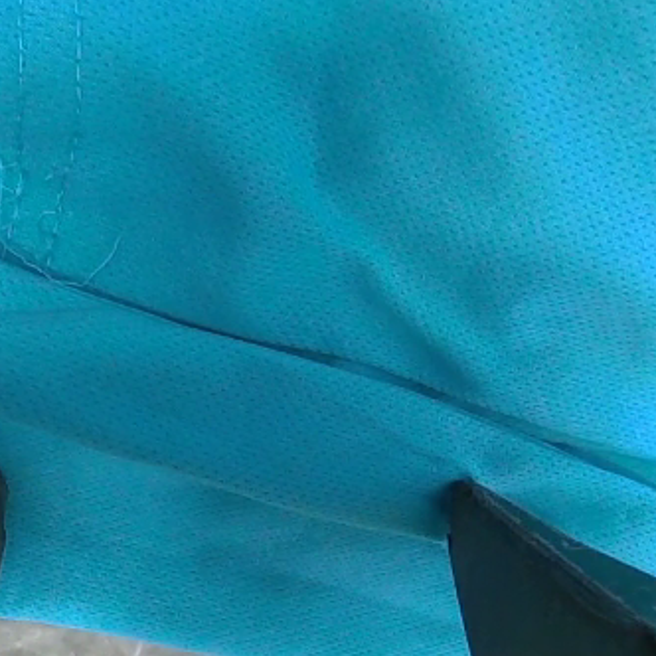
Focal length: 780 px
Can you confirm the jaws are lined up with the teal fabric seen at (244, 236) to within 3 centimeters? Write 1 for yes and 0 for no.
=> 0
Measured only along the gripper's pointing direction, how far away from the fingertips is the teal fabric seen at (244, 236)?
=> Around 2.7 centimeters forward.
